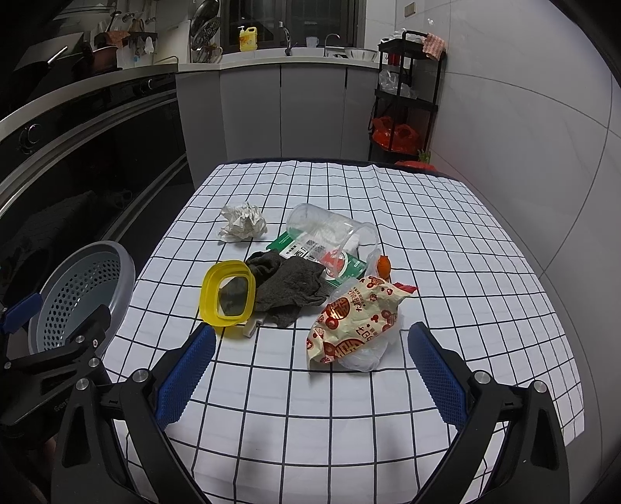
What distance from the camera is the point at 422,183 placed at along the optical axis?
0.522m

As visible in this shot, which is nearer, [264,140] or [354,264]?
[354,264]

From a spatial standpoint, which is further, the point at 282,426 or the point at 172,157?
the point at 172,157

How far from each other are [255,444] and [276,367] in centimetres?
8.1

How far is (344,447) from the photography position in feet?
0.527

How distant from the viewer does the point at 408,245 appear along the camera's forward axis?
35.4cm

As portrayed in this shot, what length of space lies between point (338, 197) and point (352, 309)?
305 millimetres

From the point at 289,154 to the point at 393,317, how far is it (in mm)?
1384

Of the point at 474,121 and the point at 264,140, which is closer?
the point at 474,121

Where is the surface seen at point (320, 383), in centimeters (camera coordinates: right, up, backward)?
(0.9, -11.3, -20.7)

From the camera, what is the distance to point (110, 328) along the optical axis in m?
0.212

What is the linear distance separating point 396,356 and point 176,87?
108.1 cm

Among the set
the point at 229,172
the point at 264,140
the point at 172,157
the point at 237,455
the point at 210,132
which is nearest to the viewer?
the point at 237,455

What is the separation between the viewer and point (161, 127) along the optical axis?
61.5 centimetres

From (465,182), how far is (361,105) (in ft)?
2.542

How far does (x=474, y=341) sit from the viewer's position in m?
0.232

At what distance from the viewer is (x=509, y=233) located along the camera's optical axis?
0.504 metres

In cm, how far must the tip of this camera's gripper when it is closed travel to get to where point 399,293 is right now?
8.7

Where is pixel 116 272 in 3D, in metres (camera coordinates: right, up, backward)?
(-0.379, -0.015, -0.348)

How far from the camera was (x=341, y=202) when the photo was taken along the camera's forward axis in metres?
0.435

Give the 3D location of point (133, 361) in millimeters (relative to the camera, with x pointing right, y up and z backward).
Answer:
(-204, -111, -200)

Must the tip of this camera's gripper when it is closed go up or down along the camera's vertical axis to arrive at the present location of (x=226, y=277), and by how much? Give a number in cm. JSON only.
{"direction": "up", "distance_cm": 2.2}

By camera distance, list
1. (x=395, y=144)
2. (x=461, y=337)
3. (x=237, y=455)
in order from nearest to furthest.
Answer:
(x=237, y=455) < (x=461, y=337) < (x=395, y=144)

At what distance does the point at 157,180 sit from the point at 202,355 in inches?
32.48

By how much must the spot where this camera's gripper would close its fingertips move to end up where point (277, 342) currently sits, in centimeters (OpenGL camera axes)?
(-3.6, -4.4, -10.9)

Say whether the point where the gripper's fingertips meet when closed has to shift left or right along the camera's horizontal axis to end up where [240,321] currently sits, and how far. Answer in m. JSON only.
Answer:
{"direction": "left", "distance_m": 0.072}

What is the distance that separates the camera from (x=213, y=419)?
173mm
